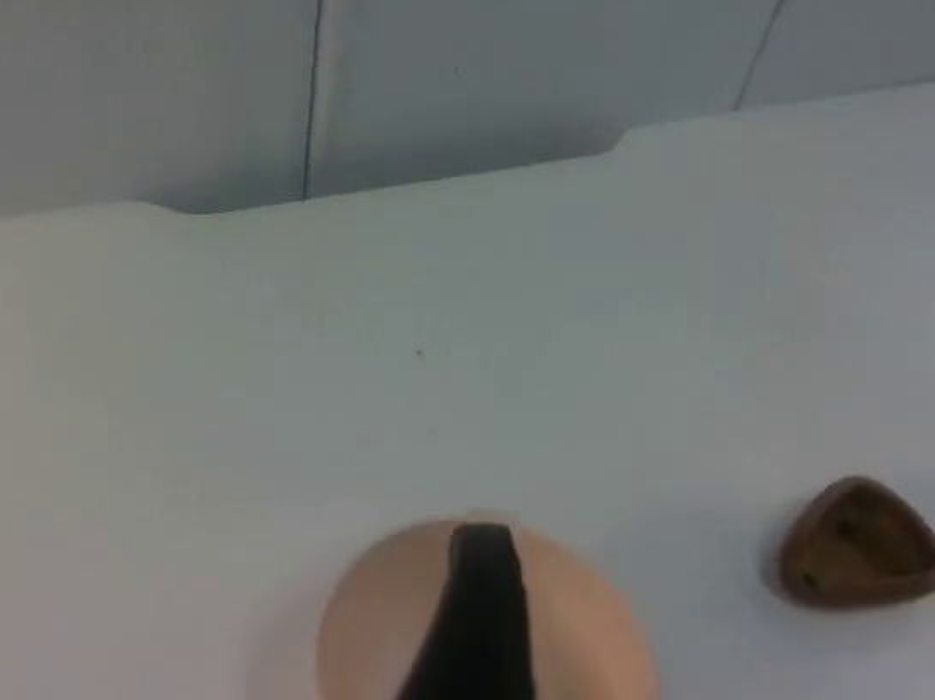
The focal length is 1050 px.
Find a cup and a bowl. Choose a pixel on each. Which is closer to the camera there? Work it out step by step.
Cup: at (858, 540), depth ≈ 59.8 cm
Bowl: at (588, 632), depth ≈ 49.3 cm
Depths: 49.3 < 59.8
Closer: bowl
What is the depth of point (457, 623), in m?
0.094
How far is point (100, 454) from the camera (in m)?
0.585
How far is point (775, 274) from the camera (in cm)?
77.2
